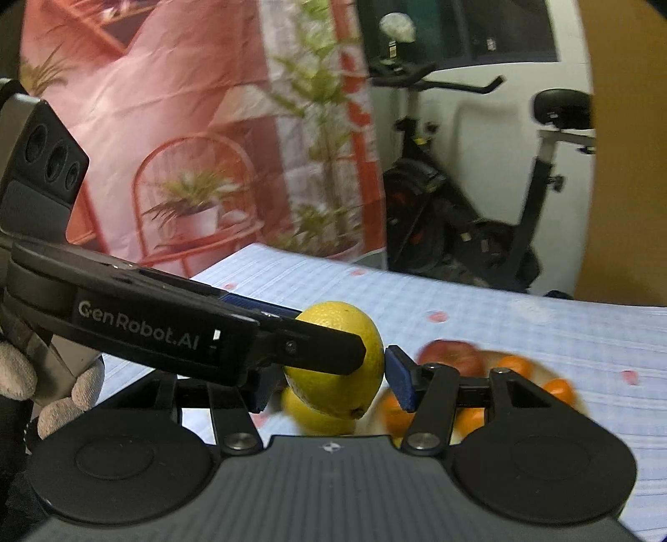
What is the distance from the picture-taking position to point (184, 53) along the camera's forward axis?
0.681 m

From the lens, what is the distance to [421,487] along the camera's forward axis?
1.64 inches

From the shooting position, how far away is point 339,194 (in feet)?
3.645

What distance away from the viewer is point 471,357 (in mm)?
214

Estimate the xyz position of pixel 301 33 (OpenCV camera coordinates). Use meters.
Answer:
(-0.101, -0.821, 0.820)

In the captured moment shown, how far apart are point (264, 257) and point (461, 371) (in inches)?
19.13

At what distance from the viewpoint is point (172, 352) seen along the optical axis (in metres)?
0.068

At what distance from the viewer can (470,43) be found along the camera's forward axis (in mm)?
1000

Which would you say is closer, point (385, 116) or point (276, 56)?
point (276, 56)

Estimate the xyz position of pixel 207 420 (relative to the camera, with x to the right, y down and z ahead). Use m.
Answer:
(-0.120, 0.139, 0.264)

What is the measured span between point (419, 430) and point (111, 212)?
991 mm

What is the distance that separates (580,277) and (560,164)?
26.25 inches

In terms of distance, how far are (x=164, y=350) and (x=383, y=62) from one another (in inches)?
51.27

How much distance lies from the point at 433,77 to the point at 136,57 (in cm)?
118.3

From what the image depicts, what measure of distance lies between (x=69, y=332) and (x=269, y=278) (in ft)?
1.579

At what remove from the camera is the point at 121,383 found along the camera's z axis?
1.036 ft

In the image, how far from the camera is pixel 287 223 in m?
1.056

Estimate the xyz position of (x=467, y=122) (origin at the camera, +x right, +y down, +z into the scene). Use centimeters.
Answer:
(57.4, -64.6, 110.8)

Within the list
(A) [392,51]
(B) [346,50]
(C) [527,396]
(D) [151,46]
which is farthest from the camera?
(A) [392,51]

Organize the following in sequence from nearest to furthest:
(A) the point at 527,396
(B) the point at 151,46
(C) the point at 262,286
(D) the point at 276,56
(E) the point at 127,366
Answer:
(A) the point at 527,396
(E) the point at 127,366
(C) the point at 262,286
(B) the point at 151,46
(D) the point at 276,56

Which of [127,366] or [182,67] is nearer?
[127,366]

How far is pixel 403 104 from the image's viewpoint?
137.7cm

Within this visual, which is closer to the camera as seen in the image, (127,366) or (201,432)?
(201,432)
